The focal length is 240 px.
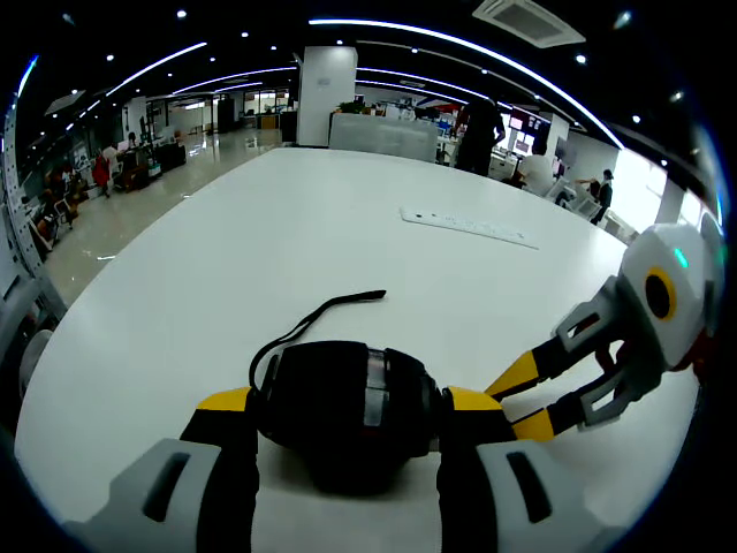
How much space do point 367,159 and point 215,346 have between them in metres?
0.768

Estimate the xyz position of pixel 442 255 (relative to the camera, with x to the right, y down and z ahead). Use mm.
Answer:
(119, -37, 329)

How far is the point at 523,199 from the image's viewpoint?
28.23 inches

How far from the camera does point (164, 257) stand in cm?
26.6

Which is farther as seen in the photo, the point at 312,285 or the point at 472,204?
the point at 472,204

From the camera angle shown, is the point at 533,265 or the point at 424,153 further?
the point at 424,153

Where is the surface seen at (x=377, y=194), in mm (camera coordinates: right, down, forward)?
(40, -185, 491)

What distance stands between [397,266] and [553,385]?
23.1 cm

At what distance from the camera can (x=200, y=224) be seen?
0.340 meters

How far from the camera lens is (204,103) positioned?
382.4 centimetres

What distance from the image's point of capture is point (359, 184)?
0.528m

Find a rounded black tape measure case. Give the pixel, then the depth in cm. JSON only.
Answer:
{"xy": [346, 409], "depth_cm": 8.3}

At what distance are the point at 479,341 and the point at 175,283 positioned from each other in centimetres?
34.2

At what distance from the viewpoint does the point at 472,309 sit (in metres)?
0.249

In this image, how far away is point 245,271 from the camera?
26.1 cm

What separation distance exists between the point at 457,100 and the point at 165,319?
6.801 metres

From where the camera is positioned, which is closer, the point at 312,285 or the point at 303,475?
the point at 303,475

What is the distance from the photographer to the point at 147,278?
0.757 feet
